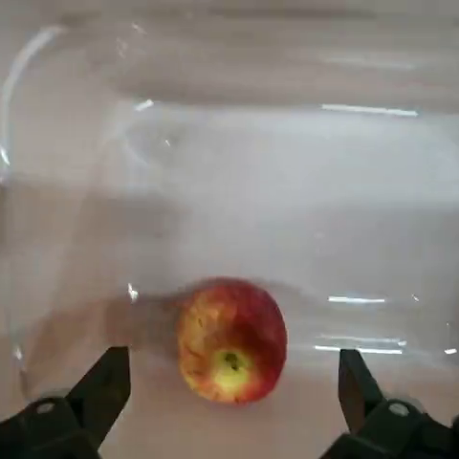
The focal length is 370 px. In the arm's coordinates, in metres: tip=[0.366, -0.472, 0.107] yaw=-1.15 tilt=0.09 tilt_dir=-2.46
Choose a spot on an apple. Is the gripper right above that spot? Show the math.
Apple: at (231, 329)
Where the gripper would land: (240, 301)
Error right in the picture ≈ -0.004 m
Error up in the picture ≈ -0.012 m
Picture right, in the arm's axes = (cos(yaw), sin(yaw)) = (cos(-1.15), sin(-1.15)) = (0.408, -0.913)
Picture up, in the arm's axes = (-sin(yaw), cos(yaw)) = (0.913, 0.408)
Move = error right · picture right + error up · picture up = -0.004 · (0.408, -0.913) + (-0.012) · (0.913, 0.408) = (-0.013, -0.001) m
New position = tip + move = (0.366, -0.472) + (-0.013, -0.001) = (0.353, -0.473) m
Length of the move = √((-0.013)² + (-0.001)²) = 0.013 m
Lined up (within 0.02 m)? 0.013 < 0.02, so yes
